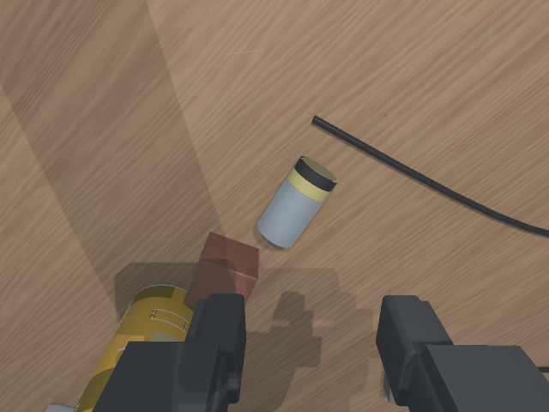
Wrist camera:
**Of pixel (271, 113) and pixel (488, 219), which lies nearer to the camera?
[A] pixel (271, 113)
[B] pixel (488, 219)**
A

**I wonder if pixel (362, 389) is further away from the camera than pixel (468, 118).
[A] Yes
[B] No**
A

**The battery @ (296, 202) — depth?
[A] 7 in
[B] 3 in**
A

**How far does the block @ (223, 269) lie from the point of view of this shot?
[A] 13 in
[B] 8 in**
B

